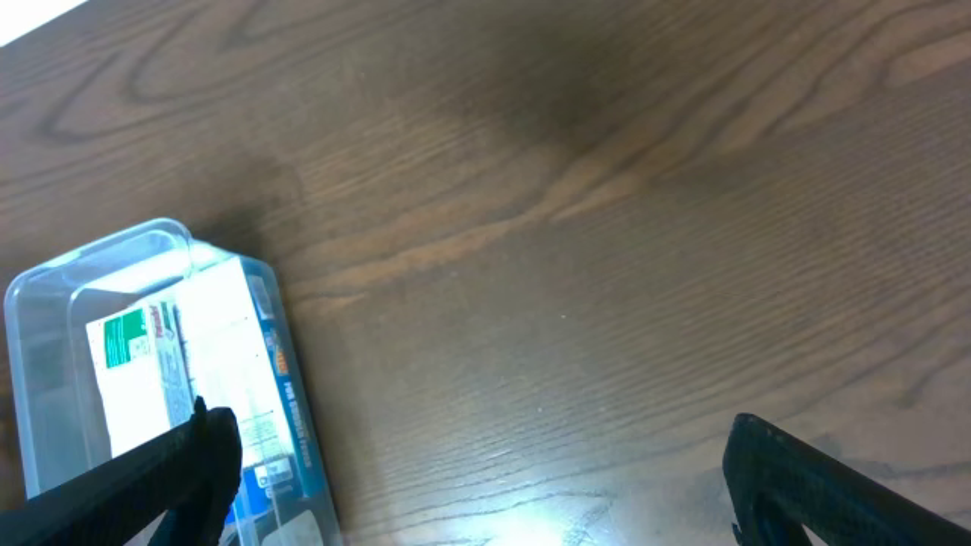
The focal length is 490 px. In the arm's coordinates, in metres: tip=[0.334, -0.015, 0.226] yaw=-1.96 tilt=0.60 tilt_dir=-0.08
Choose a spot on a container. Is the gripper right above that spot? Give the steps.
Container: pixel (96, 279)
Going straight down, the gripper lands at: (555, 373)
Gap right in the picture ≈ -0.293 m
Gap up in the picture ≈ 0.059 m
Picture right, in the arm's axes = (cos(yaw), sin(yaw)) = (cos(-1.96), sin(-1.96)) = (-0.379, -0.925)
Picture up, in the arm's axes = (-sin(yaw), cos(yaw)) = (0.925, -0.379)
Move = gap right × picture right + gap up × picture up = -0.293 × (-0.379, -0.925) + 0.059 × (0.925, -0.379) = (0.166, 0.249) m
New position = tip + move = (0.334, -0.015) + (0.166, 0.249) = (0.500, 0.234) m
Length of the move = √(0.166² + 0.249²) = 0.299 m
Lined up (within 0.02 m)? 0.299 ≥ 0.02, so no
